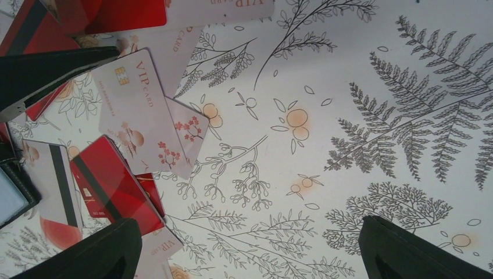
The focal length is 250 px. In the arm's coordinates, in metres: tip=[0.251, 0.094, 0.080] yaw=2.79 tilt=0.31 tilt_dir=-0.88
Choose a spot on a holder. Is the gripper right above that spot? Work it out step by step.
Holder: at (11, 195)
Where the gripper would land: (284, 161)
Offset right in the picture ≈ -0.264 m
Offset up in the picture ≈ -0.054 m
Picture right, in the arm's axes = (cos(yaw), sin(yaw)) = (cos(2.79), sin(2.79)) = (-0.939, 0.344)
Picture up, in the arm's axes = (-sin(yaw), cos(yaw)) = (-0.344, -0.939)
Move = offset right · picture right + offset up · picture up = -0.264 · (-0.939, 0.344) + (-0.054) · (-0.344, -0.939) = (0.266, -0.040) m
New position = tip + move = (0.251, 0.094) + (0.266, -0.040) = (0.517, 0.054) m
Distance to move = √(0.266² + (-0.040)²) = 0.269 m
Lined up (within 0.02 m)? 0.269 ≥ 0.02, so no
